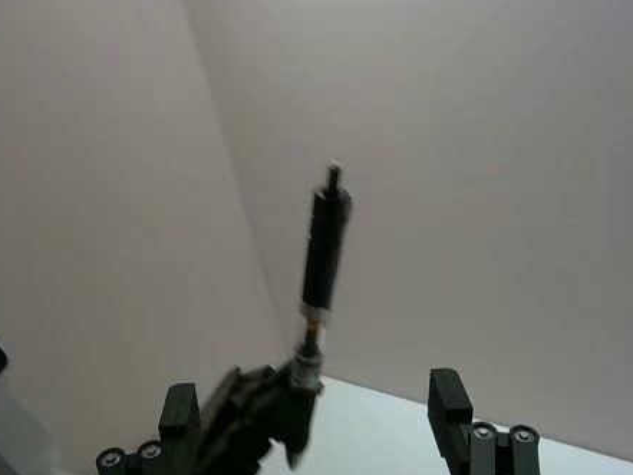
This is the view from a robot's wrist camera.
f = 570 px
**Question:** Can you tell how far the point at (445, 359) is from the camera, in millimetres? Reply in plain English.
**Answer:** The point at (445, 359) is at a depth of 726 mm.

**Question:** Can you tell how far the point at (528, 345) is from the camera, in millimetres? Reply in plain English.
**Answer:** The point at (528, 345) is at a depth of 624 mm.

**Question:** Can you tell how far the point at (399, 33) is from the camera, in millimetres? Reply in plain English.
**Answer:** The point at (399, 33) is at a depth of 603 mm.

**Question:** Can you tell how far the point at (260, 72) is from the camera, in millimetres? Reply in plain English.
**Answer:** The point at (260, 72) is at a depth of 793 mm.

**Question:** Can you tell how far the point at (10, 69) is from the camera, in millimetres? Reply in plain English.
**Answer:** The point at (10, 69) is at a depth of 590 mm.

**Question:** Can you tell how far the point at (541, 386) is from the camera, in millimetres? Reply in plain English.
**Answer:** The point at (541, 386) is at a depth of 630 mm.

